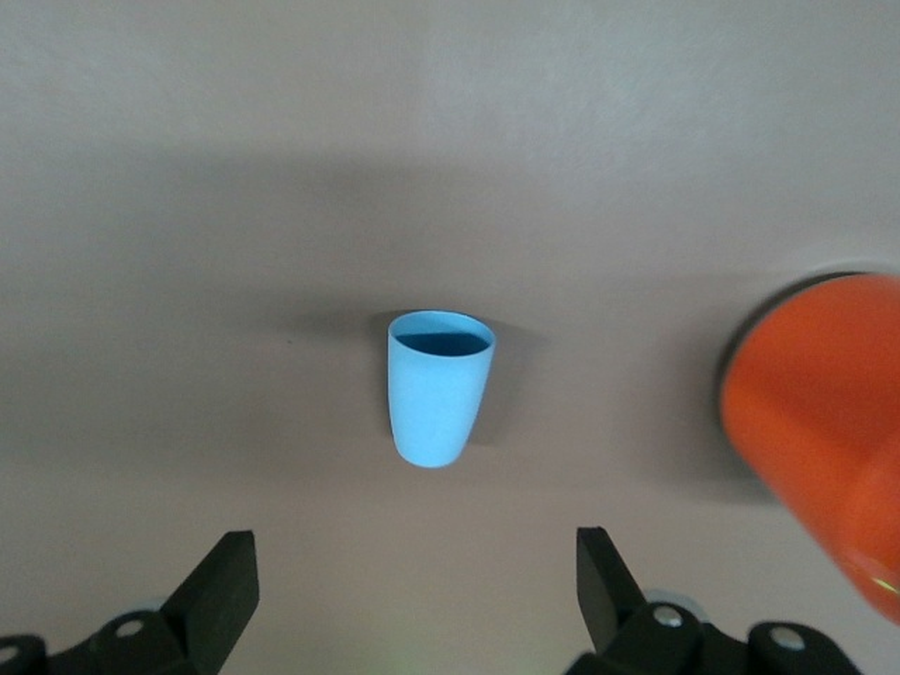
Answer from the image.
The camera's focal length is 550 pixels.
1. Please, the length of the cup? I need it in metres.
0.122
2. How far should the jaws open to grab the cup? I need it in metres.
0.074
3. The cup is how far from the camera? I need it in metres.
0.383
